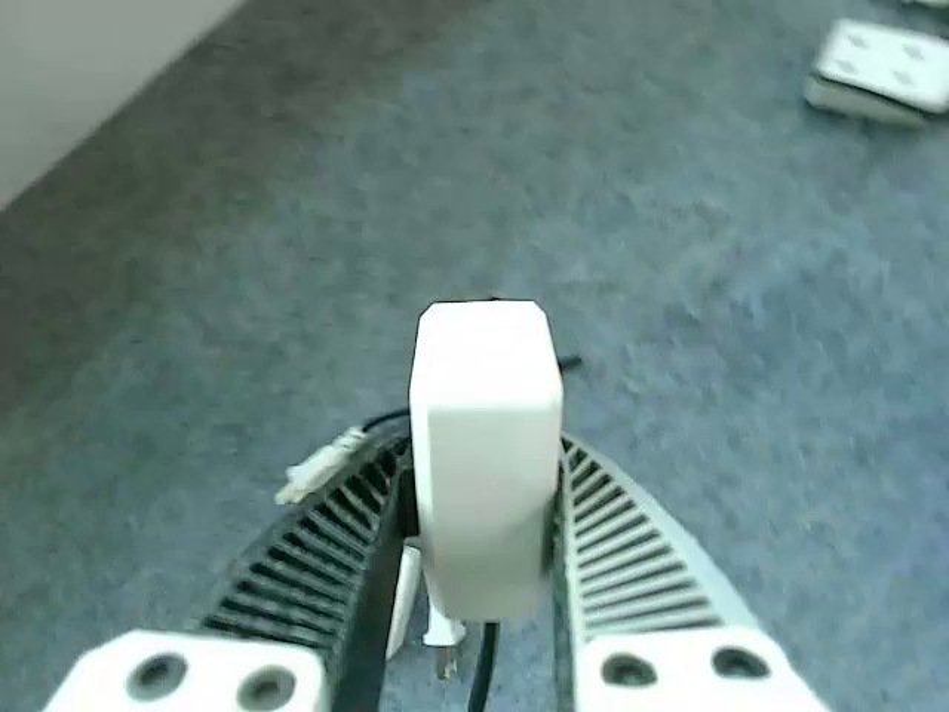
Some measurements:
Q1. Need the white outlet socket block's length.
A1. Around 6.1 centimeters, longest side.

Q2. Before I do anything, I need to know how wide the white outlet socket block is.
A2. 2.4 centimeters or so.

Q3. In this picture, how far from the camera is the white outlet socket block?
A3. Maybe 10.8 centimeters.

